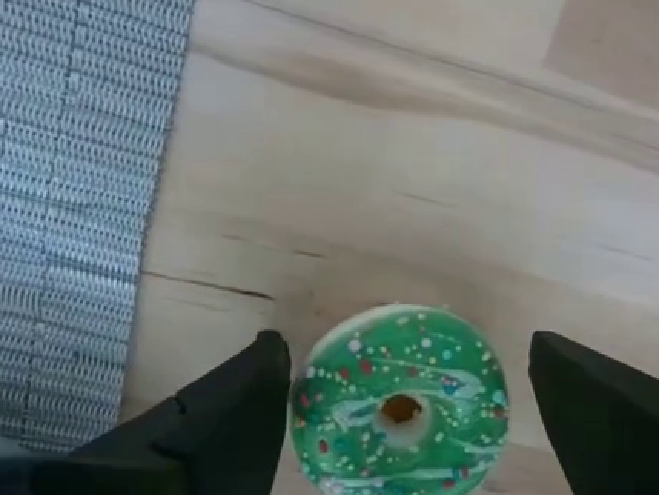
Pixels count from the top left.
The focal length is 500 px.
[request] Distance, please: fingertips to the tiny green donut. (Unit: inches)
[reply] Approximately 0.5 in
